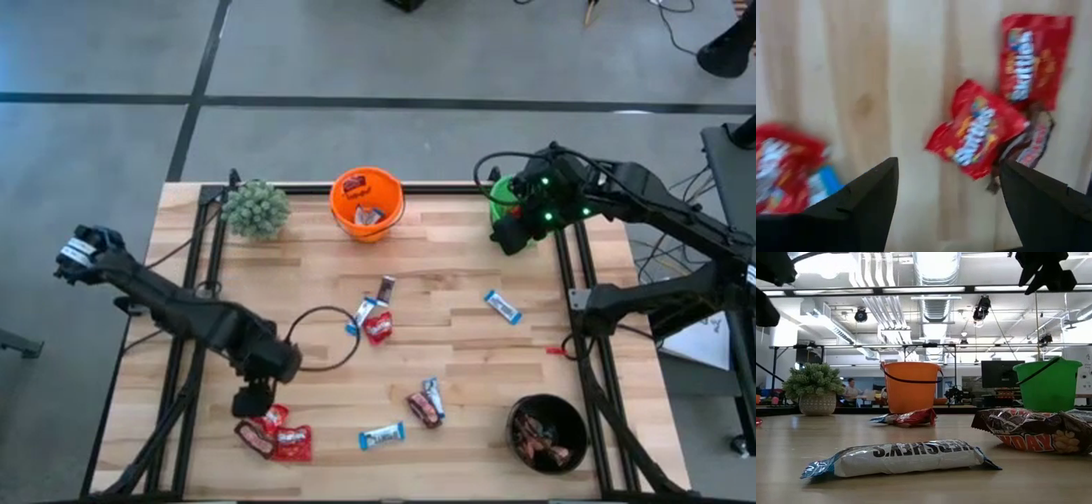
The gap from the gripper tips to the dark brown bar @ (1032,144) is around 0.116 m.
